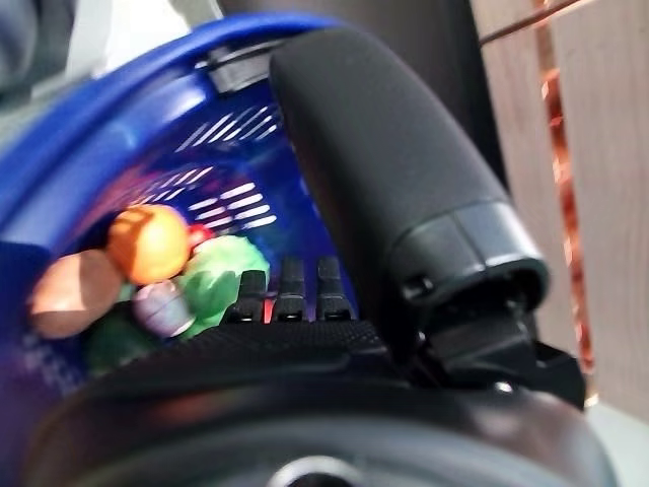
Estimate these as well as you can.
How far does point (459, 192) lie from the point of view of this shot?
It's about 55 millimeters away.
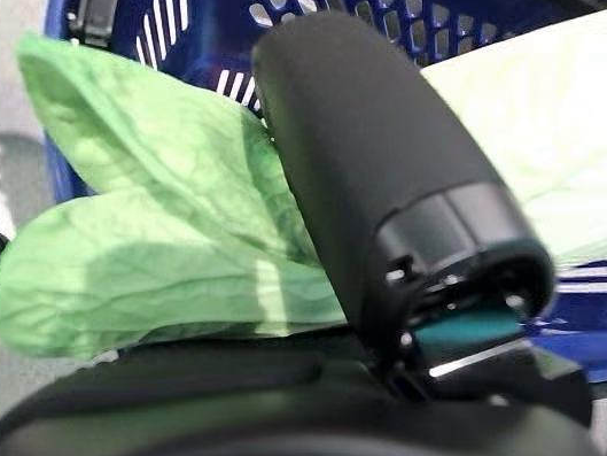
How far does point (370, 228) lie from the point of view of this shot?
It's about 52 millimeters away.
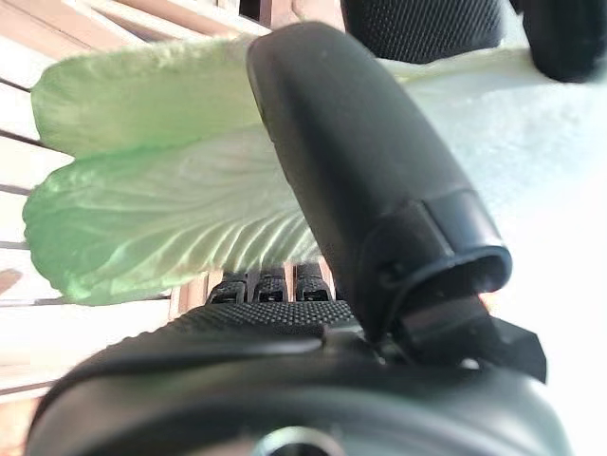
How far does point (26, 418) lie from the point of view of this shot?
It's about 285 millimeters away.
